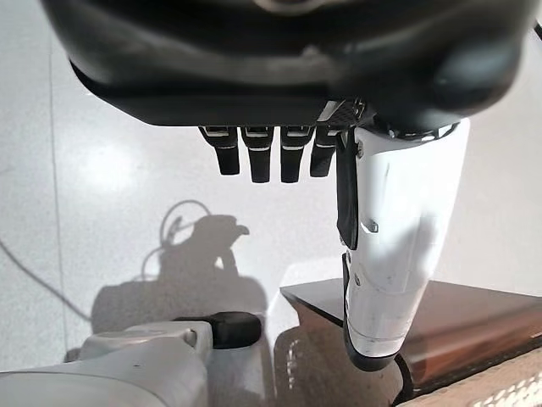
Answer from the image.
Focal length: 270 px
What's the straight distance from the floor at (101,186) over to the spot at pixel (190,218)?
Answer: 0.183 m
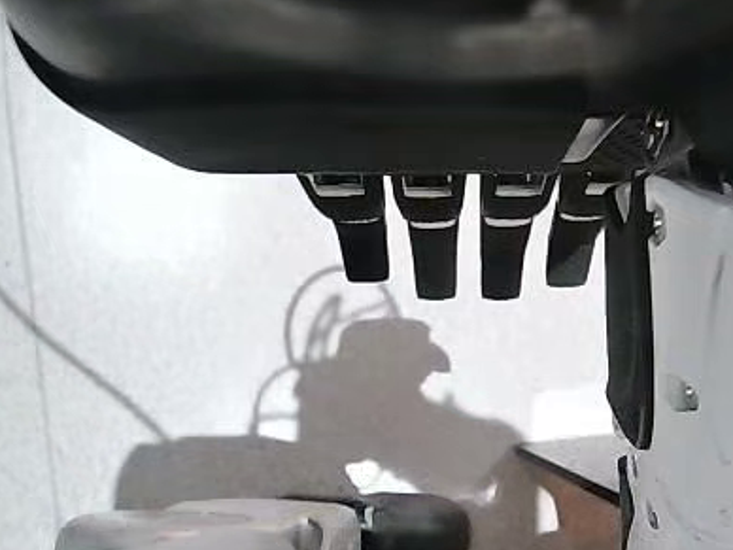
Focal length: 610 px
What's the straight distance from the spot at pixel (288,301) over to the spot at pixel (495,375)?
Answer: 0.203 m
